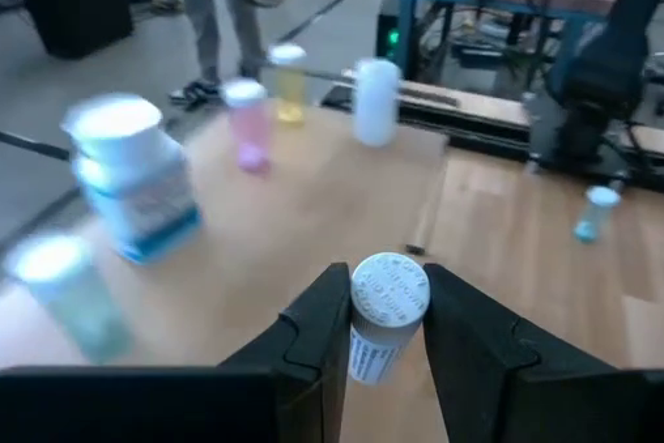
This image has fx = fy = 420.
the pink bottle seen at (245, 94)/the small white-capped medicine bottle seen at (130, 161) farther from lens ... the pink bottle
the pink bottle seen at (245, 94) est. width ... 2.8 cm
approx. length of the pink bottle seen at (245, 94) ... 6.9 cm
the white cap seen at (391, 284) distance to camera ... 9.1 cm
